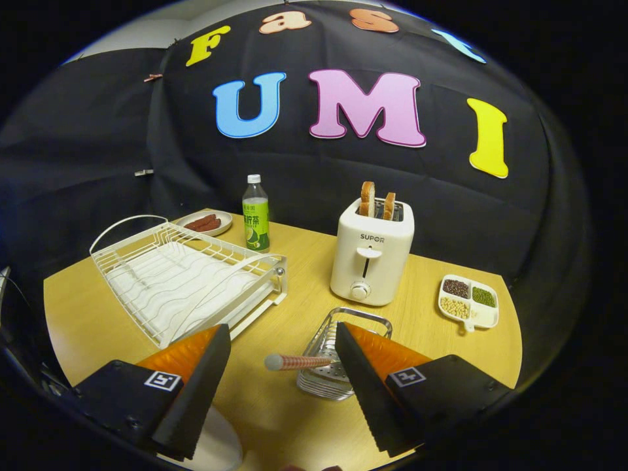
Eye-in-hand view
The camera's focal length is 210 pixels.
1. Distance of point x=191, y=324 from the lens?
Relative to the camera, point x=191, y=324 sits at a depth of 262 millimetres.
2. Which one is deeper in the image, point x=173, y=182 or point x=258, y=388?
Ranking point x=258, y=388 and point x=173, y=182 by depth, the farther comes out as point x=173, y=182.
3. Is the separation between point x=303, y=160 and the camera under 1000 millimetres? True or false?
true
4. Is the gap between the camera and point x=138, y=171 smaller than 290 millimetres? True or false?
false
